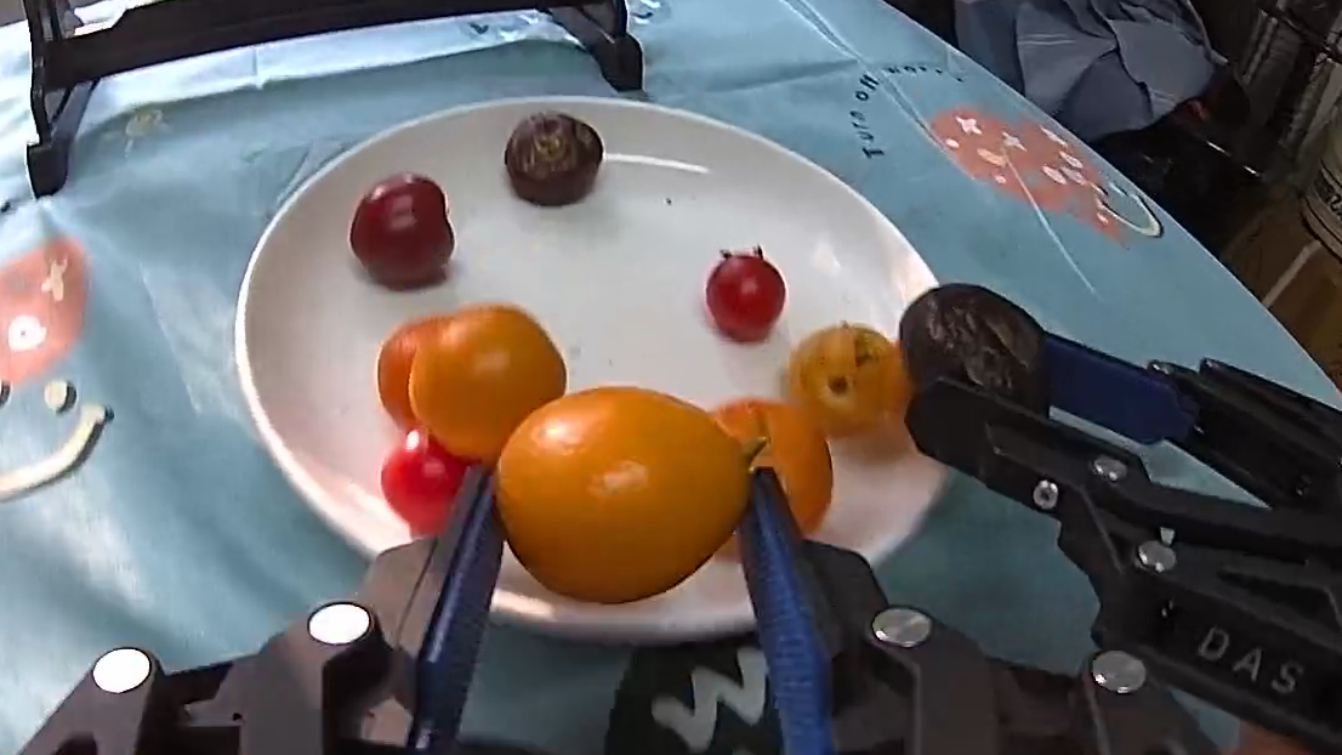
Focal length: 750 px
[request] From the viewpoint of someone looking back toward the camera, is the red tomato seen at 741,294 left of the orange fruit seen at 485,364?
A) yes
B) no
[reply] A
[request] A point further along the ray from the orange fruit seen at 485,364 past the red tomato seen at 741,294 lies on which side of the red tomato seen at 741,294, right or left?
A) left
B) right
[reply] B
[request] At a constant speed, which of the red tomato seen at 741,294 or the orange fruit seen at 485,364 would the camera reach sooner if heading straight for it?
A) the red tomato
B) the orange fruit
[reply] B
